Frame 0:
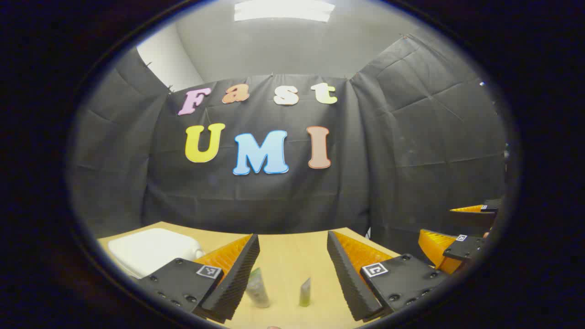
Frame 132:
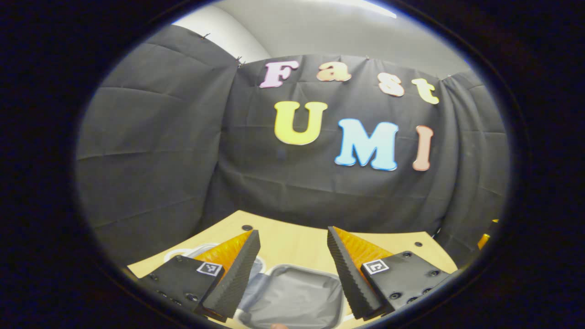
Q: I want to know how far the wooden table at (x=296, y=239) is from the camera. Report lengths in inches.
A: Approx. 23.5 in
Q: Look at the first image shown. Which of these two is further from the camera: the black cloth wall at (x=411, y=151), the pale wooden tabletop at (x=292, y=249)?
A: The black cloth wall
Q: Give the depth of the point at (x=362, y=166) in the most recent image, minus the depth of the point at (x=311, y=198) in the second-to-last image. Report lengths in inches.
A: -6.2 in
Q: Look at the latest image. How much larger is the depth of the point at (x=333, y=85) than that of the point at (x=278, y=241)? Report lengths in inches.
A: Approx. 10.5 in
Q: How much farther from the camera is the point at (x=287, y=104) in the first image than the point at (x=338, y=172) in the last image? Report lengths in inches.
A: 8.0 in
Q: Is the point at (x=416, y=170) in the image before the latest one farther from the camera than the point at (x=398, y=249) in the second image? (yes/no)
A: Yes
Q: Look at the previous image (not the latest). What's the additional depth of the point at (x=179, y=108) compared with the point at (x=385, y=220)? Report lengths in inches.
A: Approx. 10.2 in
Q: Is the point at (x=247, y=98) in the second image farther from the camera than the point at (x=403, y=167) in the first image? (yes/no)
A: Yes
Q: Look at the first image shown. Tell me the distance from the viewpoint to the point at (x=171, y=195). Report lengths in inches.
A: Approx. 35.4 in
